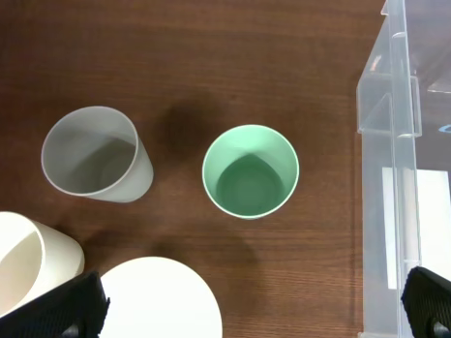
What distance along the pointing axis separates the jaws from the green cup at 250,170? 22.9 cm
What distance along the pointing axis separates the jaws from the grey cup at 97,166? 21.9 cm
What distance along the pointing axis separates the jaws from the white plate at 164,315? 13.5 cm
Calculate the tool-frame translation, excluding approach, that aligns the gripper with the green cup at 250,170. left 0.8 cm, down 6.9 cm
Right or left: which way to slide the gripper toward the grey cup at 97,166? left
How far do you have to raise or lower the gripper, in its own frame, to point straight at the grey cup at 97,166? down 6.0 cm
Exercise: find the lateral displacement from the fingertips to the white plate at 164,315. left 8.8 cm
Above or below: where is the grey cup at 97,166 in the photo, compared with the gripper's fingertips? above
